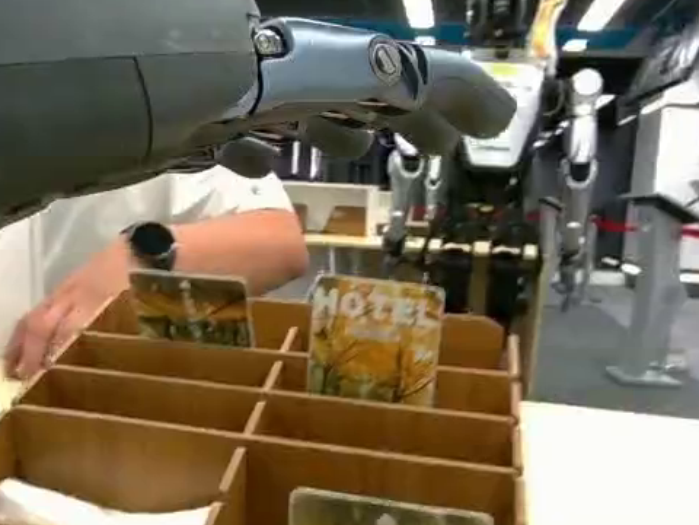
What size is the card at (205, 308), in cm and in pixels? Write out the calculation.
Physical size ≈ 5.2 cm
Edge pixels: (132, 302), (249, 313)
Size in pixels = √((249 − 132)² + (313 − 302)²) = 118 px
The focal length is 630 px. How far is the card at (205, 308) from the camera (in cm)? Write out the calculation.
Depth = focal length × physical size ÷ size in pixels = 630 × 5.2 ÷ 118 = 27.8 cm
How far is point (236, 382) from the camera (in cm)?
27.5
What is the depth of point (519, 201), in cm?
225.4
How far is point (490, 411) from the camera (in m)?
0.259
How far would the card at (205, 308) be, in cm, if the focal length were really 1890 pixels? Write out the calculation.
Depth = focal length × physical size ÷ size in pixels = 1890 × 5.2 ÷ 118 = 83.3 cm
